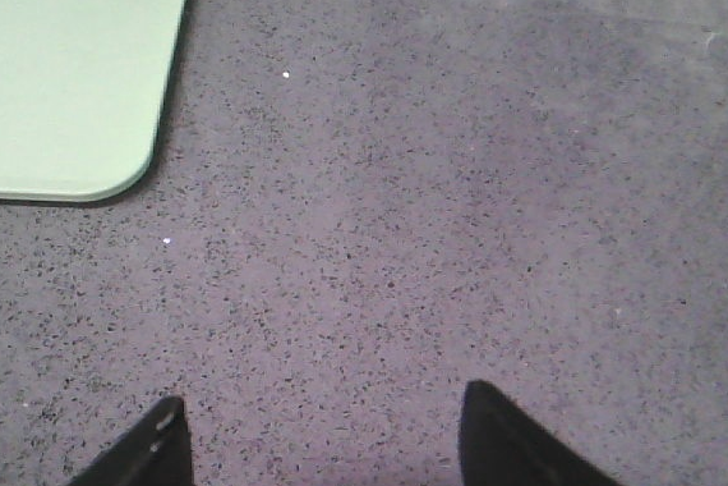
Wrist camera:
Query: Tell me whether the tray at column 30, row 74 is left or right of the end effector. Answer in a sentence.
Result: With respect to the fingers, the tray at column 30, row 74 is located on the left.
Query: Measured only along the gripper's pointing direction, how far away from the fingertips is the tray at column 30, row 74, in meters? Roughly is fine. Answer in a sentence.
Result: The tray at column 30, row 74 lies ahead of the gripper tips, along the gripper axis, by 0.30 meters.
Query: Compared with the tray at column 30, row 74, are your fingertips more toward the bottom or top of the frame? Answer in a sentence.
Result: The fingertips are nearer the bottom of the frame than the tray at column 30, row 74.
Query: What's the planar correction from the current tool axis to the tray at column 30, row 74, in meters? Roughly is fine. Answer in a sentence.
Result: The alignment correction needed for the tray at column 30, row 74 in gripper coordinates is 0.18 meters to the left and 0.04 meters up.
